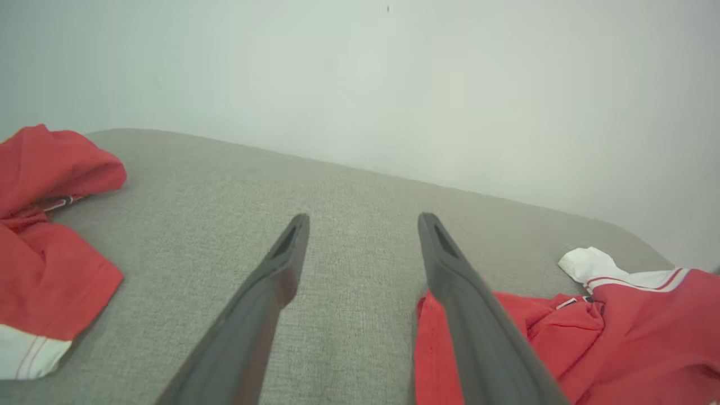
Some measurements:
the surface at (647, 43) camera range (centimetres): 52.4
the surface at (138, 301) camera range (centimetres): 19.1
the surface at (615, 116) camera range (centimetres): 60.5
